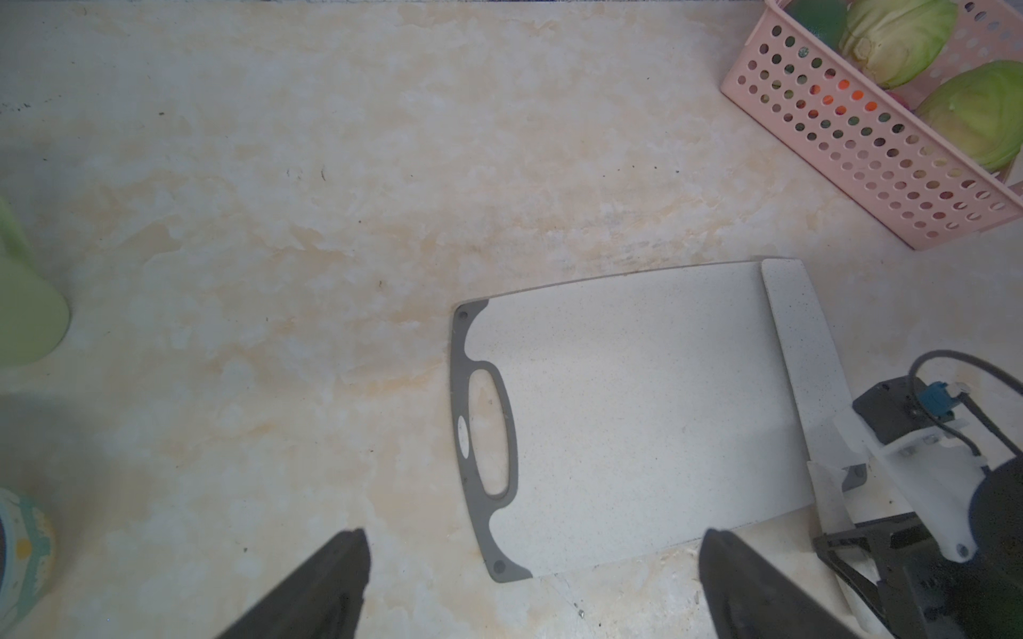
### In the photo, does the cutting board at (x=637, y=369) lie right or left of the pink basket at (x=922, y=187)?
Left.

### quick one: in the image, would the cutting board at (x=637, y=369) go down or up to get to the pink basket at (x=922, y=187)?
Up.

